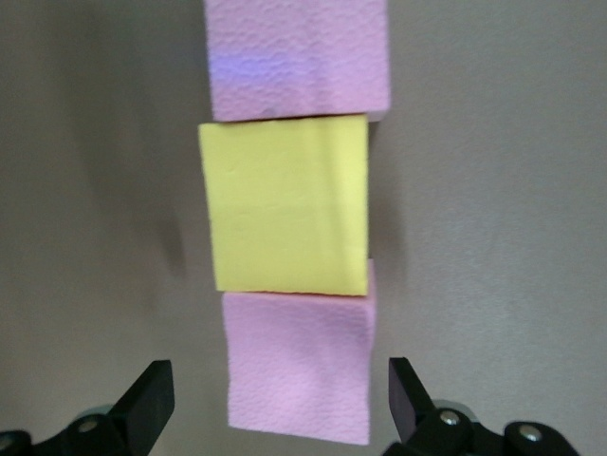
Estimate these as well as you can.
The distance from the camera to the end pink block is 141 millimetres.
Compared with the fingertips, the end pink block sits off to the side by 8 millimetres to the right.
